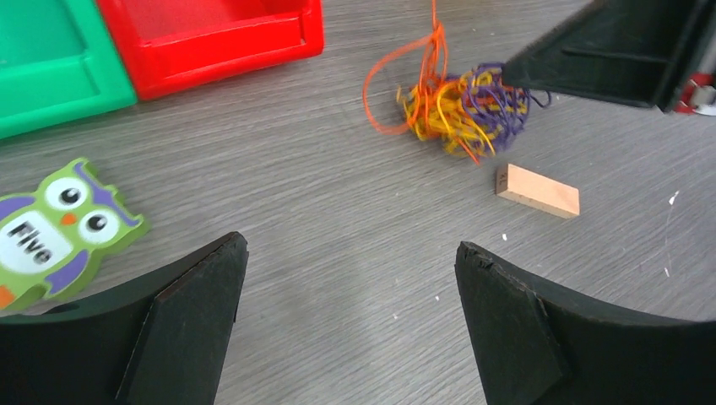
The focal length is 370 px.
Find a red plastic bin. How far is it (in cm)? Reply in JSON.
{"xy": [190, 42], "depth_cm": 20.0}
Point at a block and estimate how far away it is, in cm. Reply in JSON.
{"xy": [525, 187], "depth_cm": 29.3}
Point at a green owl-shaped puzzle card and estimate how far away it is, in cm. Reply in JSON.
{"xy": [67, 224], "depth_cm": 17.8}
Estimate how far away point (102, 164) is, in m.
0.207
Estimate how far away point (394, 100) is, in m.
0.292
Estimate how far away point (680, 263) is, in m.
0.350
